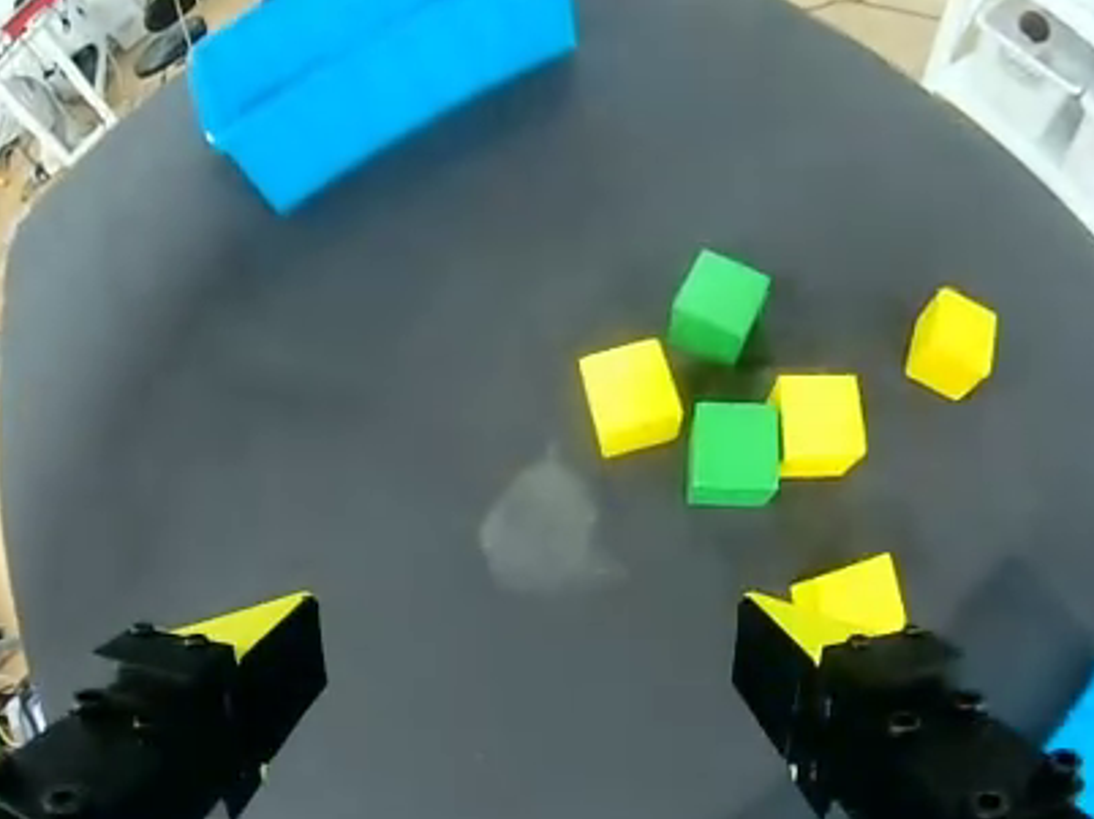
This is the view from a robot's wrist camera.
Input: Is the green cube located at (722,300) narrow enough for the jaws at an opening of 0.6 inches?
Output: no
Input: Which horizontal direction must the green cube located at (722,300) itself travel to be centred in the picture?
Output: left
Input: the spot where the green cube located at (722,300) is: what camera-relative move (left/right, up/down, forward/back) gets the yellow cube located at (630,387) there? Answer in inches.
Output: 1.4 inches right; 1.3 inches up; 0.3 inches forward
